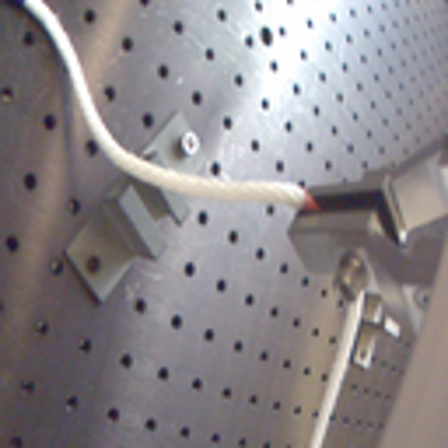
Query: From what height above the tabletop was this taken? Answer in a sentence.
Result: It's 0.188 m up.
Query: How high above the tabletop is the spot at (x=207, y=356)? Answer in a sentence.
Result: It's 0.000 m up.
